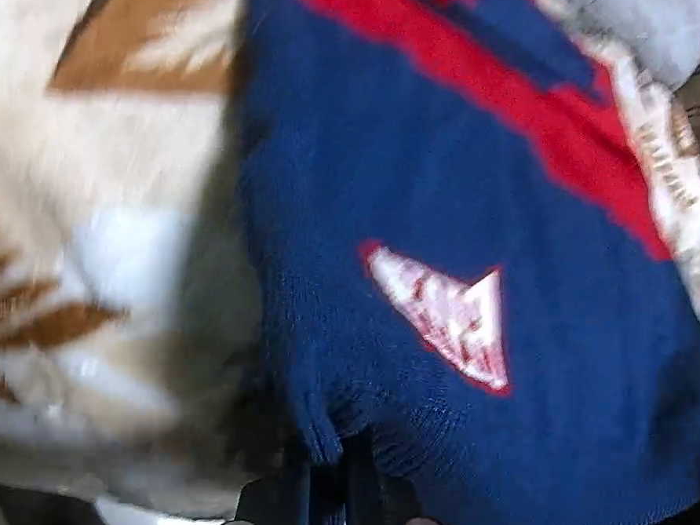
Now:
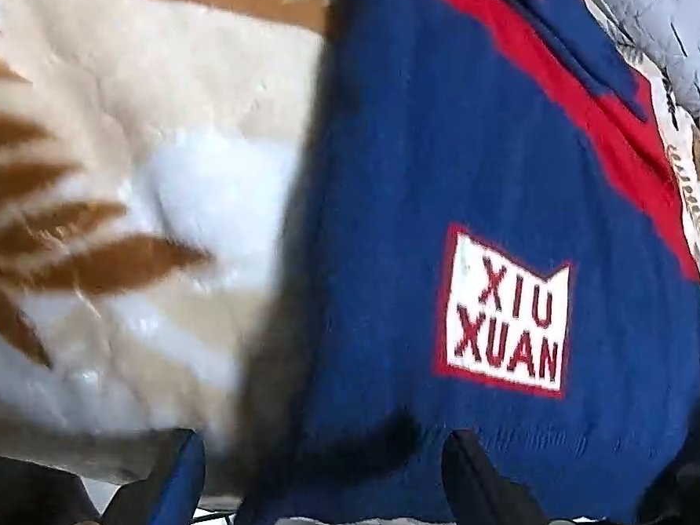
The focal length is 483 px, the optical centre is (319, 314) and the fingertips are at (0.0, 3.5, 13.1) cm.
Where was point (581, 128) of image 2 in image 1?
[518, 128]
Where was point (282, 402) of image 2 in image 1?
[207, 421]
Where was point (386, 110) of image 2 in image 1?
[289, 152]
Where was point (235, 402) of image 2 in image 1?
[169, 423]
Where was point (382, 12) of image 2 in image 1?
[281, 61]
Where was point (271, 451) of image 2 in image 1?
[205, 461]
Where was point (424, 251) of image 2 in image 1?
[341, 275]
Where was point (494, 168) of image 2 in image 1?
[412, 186]
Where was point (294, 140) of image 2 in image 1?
[196, 201]
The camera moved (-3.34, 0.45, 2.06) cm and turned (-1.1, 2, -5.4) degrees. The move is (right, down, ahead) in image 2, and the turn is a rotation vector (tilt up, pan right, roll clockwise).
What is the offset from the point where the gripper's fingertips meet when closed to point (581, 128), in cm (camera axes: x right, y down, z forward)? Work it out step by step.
Same point in image 1: (518, 128)
Lens distortion: too large to triangulate
Depth ~ 25.1 cm
Right of the camera ~ 16.3 cm
Down from the camera ~ -11.6 cm
From the fingertips = (right, down, depth) - fingertips = (16.3, -11.6, 25.1) - (0.0, 3.5, 13.1) = (16.3, -15.1, 12.0) cm
If I closed now, would that point be between the fingertips? no
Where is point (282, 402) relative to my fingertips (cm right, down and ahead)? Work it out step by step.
Same point in image 1: (207, 421)
Lens distortion: small
With the camera's turn undone = (207, 421) rotated by (1.1, -2, 5.4) degrees = (180, 400)
Parallax in x = 180 - 282 = -102 px
Pixels from centre = 180 - 319 = -139 px
Depth = (focal length * move right - pixels from centre * move ahead) / parallax = (483 * (-3.34) - (-139) * 2.06) / (-102) = (-1613.22 - (-286.34)) / (-102) = -1326.88 / (-102) = 13.0 cm
Right of the camera = (x - centre x) * depth / focal length = (282 - 319) * 13.0 / 483 = -1.0 cm
Down from the camera = (y - centre y) * depth / focal length = (402 - 314) * 13.0 / 483 = 2.4 cm
From the fingertips = (right, down, depth) - fingertips = (-1.0, 2.4, 13.0) - (0.0, 3.5, 13.1) = (-1.0, -1.1, -0.1) cm
If I closed now, would that point be between the fingertips? maybe
